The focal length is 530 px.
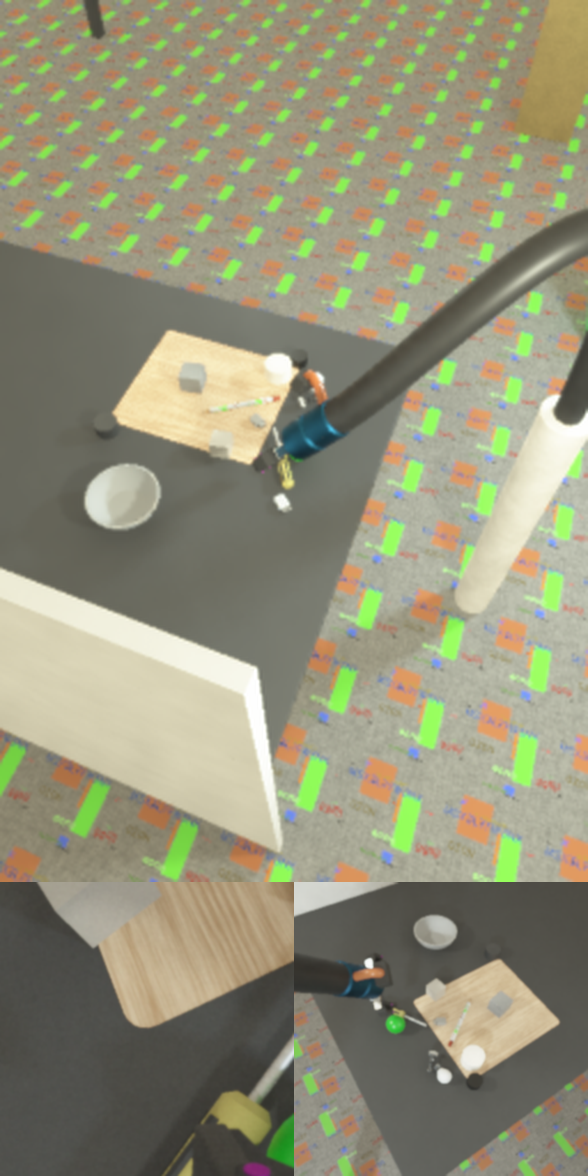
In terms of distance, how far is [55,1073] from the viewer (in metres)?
0.20

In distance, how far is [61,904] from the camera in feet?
0.58

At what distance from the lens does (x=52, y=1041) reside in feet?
0.67

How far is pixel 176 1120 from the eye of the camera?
18.0 centimetres

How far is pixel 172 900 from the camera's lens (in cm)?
20.2
